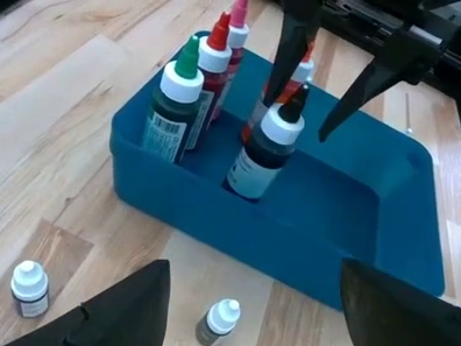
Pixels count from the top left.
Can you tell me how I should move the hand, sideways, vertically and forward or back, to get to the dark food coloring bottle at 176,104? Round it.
2 in to the left, then 1 in up, then 7 in forward
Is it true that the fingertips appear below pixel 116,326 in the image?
no
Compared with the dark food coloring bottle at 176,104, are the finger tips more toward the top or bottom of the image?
bottom
